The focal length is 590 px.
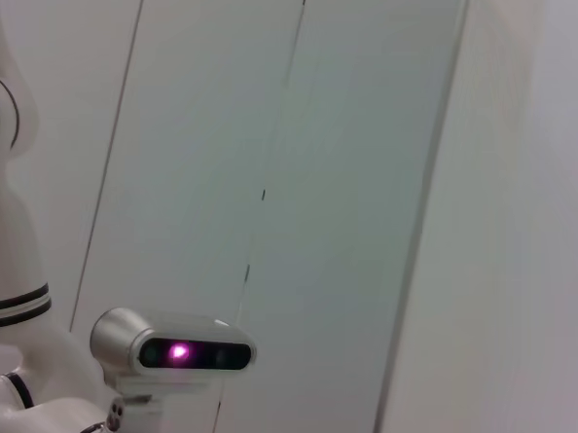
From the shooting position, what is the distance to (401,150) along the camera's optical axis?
1394mm

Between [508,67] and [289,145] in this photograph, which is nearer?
[508,67]

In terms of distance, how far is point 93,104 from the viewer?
1388 mm

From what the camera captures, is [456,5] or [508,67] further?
[456,5]

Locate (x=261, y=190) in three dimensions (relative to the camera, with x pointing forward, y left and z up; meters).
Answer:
(1.393, 0.066, 0.062)

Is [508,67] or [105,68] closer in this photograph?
[508,67]

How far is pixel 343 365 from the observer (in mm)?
1392

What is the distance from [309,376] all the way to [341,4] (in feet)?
2.89

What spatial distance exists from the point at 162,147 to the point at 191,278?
316 mm

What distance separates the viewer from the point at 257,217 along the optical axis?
4.571 feet

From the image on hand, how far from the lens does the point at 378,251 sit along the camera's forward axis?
1.39 m

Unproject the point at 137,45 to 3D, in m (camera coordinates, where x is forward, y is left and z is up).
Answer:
(1.392, 0.351, 0.398)

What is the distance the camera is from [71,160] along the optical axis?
4.550 ft

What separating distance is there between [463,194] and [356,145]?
32.0 cm

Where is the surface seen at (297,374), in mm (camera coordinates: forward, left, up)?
(1393, -20, -373)

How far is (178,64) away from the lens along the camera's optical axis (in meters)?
1.39

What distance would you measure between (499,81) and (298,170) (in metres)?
0.49

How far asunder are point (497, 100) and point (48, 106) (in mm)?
985

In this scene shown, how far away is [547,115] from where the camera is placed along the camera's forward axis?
90.4 cm

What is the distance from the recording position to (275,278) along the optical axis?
4.571ft

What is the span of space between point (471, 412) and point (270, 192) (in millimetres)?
670
